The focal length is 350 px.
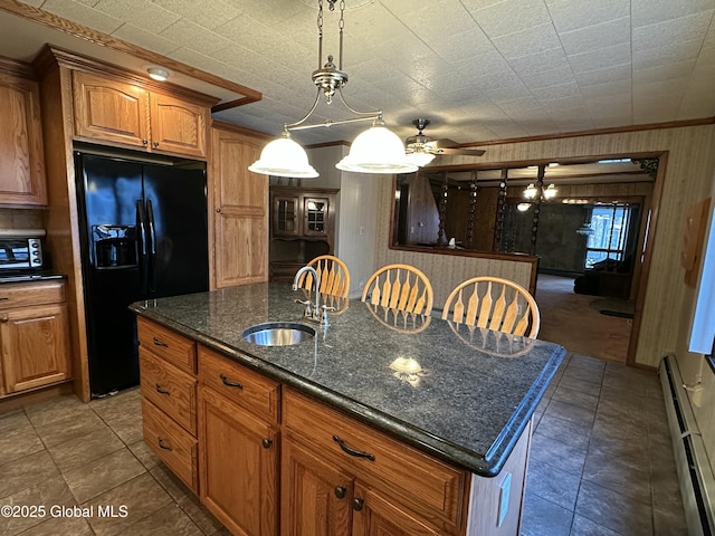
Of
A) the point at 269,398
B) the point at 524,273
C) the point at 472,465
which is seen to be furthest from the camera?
the point at 524,273

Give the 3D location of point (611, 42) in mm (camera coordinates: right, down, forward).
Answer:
(1424, -1261, 1948)

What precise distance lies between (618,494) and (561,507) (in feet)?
1.19

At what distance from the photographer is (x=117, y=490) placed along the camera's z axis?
1.76 metres

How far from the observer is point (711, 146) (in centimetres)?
310

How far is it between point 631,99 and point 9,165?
4661 mm

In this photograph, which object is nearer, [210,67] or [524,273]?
[210,67]

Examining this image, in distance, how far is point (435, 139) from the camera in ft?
14.0

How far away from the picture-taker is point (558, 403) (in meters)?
2.77

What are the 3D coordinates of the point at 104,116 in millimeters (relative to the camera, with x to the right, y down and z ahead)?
(-1738, -1040, 2389)

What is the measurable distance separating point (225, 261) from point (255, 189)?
80 cm

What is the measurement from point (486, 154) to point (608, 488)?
12.3ft

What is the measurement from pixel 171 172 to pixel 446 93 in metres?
2.28

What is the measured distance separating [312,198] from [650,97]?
348cm

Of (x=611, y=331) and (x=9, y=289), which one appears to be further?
(x=611, y=331)

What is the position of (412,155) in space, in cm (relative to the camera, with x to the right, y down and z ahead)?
(50, -101, 314)

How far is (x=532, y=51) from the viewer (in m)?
2.10

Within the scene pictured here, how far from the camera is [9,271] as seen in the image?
8.20 ft

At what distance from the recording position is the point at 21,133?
2430 mm

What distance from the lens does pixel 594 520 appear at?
66.0 inches

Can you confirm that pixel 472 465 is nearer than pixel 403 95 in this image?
Yes

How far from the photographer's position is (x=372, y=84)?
106 inches

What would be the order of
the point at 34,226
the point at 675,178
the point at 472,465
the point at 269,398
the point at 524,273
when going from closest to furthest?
the point at 472,465 → the point at 269,398 → the point at 34,226 → the point at 675,178 → the point at 524,273
